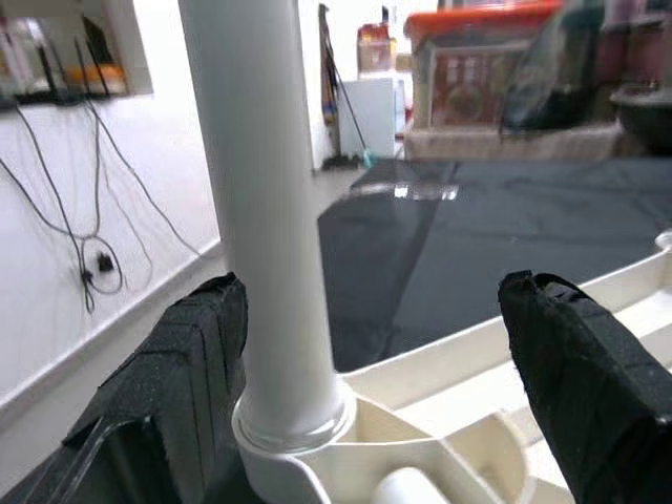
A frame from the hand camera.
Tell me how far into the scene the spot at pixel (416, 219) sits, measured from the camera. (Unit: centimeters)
50.0 centimeters
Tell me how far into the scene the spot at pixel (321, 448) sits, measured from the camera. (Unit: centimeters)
17.0 centimeters
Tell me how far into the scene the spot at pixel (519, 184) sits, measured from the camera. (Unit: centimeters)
60.0 centimeters
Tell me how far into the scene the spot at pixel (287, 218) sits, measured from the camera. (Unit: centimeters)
15.8 centimeters
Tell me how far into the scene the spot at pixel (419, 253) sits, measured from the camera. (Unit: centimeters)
41.8 centimeters
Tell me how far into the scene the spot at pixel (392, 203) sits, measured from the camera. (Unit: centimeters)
56.1 centimeters
